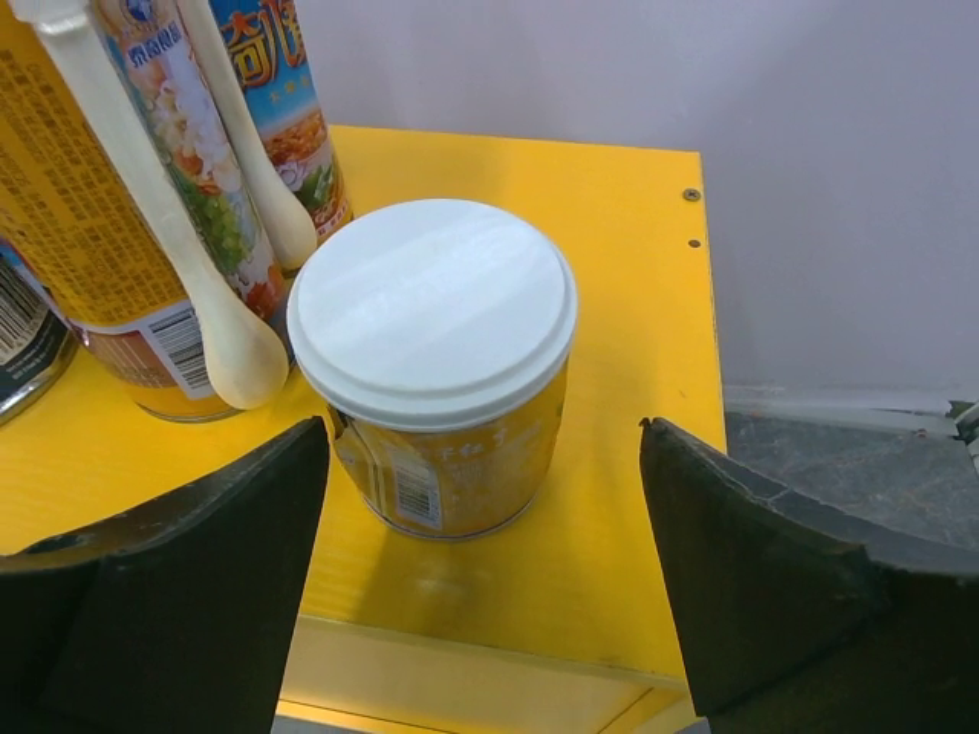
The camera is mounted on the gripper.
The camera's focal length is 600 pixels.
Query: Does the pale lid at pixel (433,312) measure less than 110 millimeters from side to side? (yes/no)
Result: yes
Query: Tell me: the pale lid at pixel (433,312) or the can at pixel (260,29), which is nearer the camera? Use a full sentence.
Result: When the pale lid at pixel (433,312) and the can at pixel (260,29) are compared by distance to the camera, the closer is the pale lid.
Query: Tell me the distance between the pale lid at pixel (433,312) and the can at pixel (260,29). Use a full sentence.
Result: The distance separating the pale lid at pixel (433,312) and the can at pixel (260,29) is roughly 0.113 meters.
